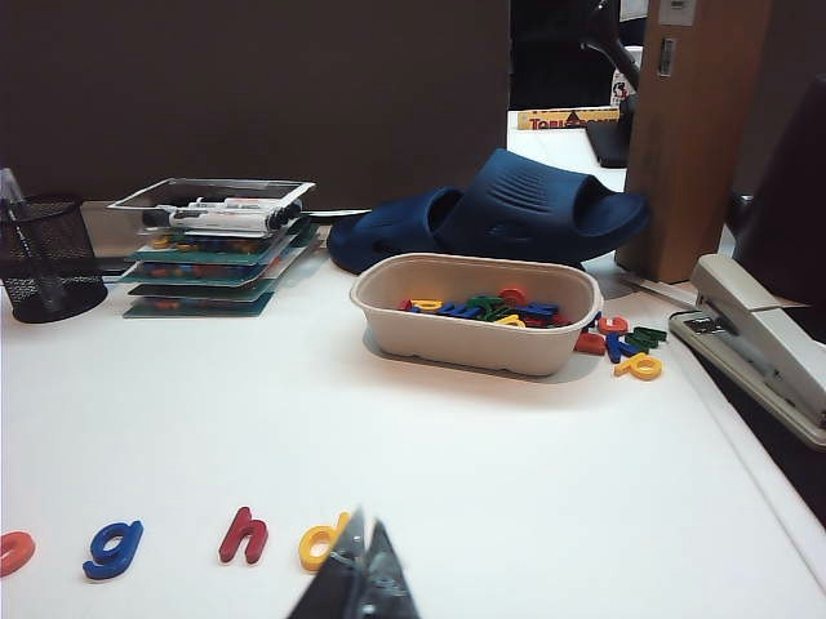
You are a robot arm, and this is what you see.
left or right of the jaws: the stapler at pixel (762, 335)
Right
Along the approach axis only, how far from the fingertips to the stapler at pixel (762, 335)? A rough figure will do.
About 26 cm
